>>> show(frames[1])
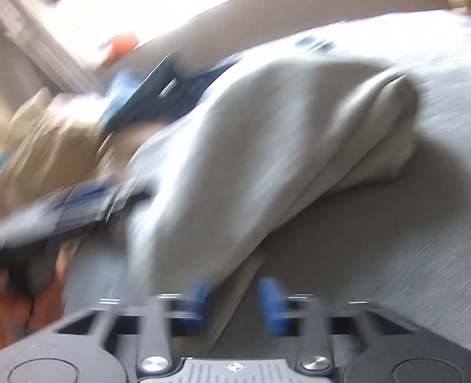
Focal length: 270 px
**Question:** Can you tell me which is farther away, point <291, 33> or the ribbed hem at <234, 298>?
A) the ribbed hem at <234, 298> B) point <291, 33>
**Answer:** B

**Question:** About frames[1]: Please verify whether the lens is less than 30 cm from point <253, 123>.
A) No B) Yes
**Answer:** B

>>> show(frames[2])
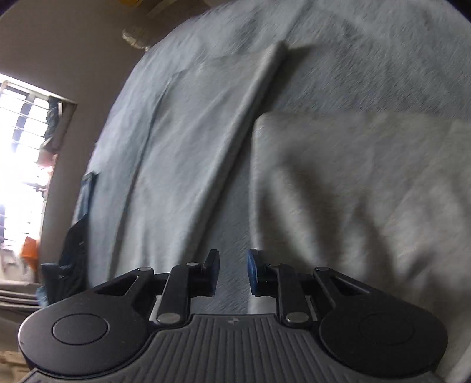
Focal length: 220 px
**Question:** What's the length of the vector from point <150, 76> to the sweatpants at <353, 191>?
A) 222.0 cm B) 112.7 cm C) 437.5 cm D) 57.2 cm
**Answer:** D

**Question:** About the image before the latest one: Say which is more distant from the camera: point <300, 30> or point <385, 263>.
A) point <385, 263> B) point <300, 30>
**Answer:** B

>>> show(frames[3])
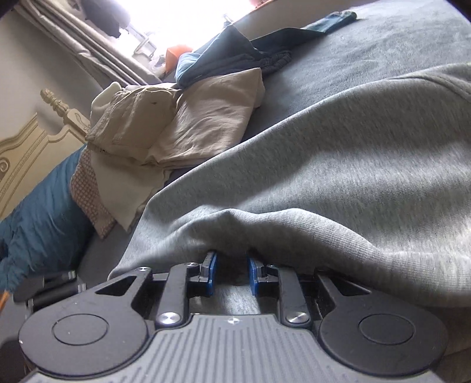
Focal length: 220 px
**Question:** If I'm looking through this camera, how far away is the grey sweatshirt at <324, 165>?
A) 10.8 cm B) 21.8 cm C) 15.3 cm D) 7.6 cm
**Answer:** C

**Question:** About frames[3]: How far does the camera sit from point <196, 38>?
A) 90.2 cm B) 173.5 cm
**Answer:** B

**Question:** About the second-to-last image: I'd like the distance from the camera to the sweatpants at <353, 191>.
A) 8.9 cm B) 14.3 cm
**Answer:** B

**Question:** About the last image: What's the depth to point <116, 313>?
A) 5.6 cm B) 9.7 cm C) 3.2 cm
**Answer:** A

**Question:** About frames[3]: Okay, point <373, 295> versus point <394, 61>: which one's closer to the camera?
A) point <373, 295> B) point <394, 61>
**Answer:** A

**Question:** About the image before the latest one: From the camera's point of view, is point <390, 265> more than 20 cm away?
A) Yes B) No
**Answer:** B

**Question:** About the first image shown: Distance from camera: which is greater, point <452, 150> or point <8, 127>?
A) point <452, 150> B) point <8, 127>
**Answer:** B

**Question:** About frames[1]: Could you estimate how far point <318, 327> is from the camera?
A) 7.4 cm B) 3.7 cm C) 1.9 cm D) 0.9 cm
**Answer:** A

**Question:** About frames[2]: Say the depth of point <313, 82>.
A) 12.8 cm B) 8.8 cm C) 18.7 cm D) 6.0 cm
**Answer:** C

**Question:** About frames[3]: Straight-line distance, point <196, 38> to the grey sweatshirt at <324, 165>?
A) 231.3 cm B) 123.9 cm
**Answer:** A

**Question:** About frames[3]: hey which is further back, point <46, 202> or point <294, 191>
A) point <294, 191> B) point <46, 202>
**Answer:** B

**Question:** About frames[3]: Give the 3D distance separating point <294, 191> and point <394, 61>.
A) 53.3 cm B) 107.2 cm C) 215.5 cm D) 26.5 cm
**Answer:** D

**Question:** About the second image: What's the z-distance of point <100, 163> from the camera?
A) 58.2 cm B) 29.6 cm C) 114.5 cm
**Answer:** A

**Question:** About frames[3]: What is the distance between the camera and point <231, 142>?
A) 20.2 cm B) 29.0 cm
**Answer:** B

